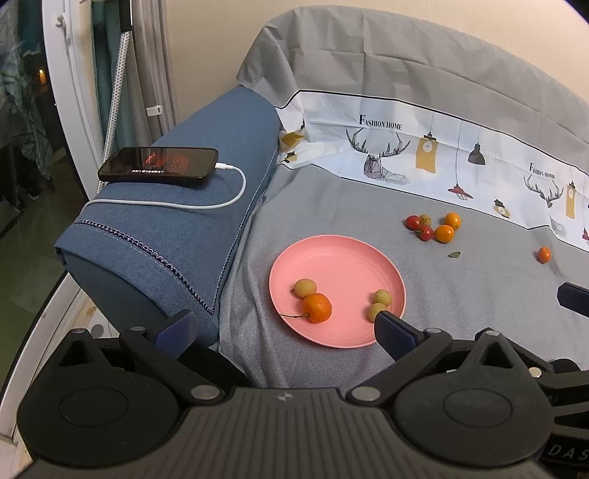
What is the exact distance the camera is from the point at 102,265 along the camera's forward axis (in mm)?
216

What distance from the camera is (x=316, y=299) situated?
0.342 m

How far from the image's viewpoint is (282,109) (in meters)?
0.625

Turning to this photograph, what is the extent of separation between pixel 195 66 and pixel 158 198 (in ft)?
2.765

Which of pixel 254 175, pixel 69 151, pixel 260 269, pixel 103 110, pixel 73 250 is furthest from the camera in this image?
pixel 69 151

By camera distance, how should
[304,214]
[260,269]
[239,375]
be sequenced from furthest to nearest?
1. [304,214]
2. [260,269]
3. [239,375]

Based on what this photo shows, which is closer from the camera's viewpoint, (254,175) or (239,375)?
(239,375)

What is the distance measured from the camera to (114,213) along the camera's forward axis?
0.255 metres

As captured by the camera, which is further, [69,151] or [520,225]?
[69,151]

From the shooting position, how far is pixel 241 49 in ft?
2.489

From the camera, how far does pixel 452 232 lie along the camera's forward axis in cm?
47.4

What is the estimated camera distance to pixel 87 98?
0.670 meters

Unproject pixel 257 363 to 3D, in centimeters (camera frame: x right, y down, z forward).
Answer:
(-3.7, 14.1, 31.0)

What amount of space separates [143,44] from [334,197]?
67.8 cm

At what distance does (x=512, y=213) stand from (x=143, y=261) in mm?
832

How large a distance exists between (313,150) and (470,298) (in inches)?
20.59

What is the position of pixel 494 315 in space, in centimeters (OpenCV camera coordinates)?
(35.2, 11.8, 35.8)

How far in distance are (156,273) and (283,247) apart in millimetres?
234

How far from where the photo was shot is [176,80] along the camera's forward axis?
34.13 inches

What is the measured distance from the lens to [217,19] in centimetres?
68.4

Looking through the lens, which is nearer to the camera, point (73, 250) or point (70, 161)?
point (73, 250)

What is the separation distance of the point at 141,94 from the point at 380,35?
28.10 inches

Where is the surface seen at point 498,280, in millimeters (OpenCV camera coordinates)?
(408, 65, 413)
